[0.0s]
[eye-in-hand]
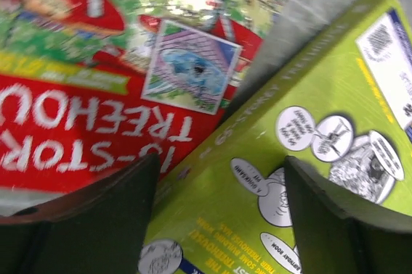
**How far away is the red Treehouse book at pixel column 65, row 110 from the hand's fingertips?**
0.075 metres

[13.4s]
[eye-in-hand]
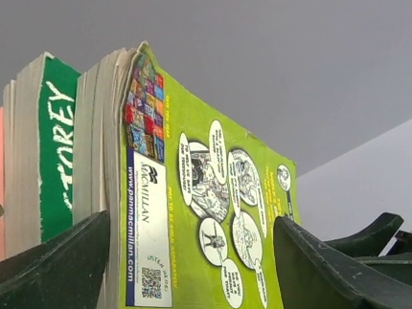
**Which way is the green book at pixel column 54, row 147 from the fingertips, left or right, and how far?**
left by 0.065 metres

